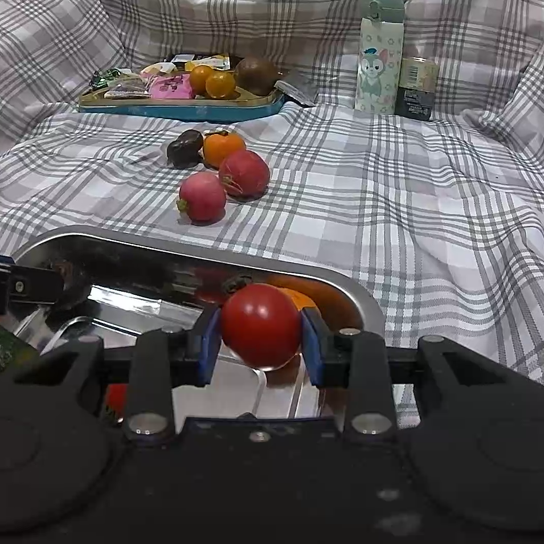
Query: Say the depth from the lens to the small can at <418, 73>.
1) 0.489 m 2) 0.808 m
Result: 1
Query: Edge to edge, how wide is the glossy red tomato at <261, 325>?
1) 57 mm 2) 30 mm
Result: 2
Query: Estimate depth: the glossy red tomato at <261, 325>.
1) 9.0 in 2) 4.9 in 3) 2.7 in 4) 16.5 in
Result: 2
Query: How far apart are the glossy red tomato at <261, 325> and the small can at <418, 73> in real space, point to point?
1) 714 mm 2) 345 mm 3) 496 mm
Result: 3
